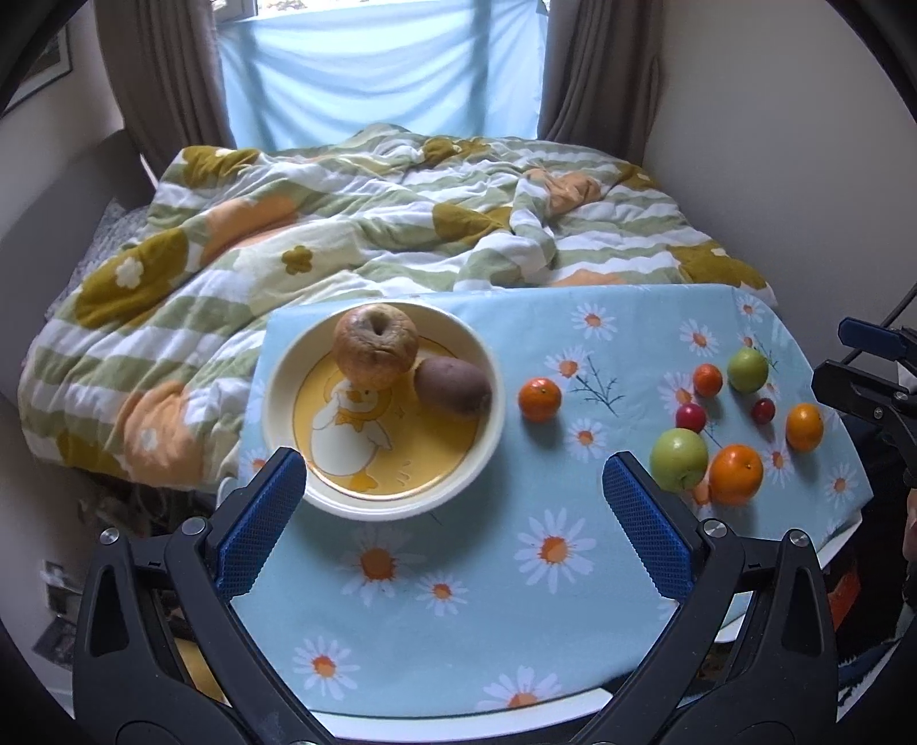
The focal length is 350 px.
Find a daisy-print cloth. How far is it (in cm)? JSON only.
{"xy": [510, 596], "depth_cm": 21.1}
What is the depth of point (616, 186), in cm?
93.7
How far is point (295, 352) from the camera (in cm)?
29.8
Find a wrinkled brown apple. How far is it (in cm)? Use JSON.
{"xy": [373, 348], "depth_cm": 26.1}
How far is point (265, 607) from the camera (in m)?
0.19
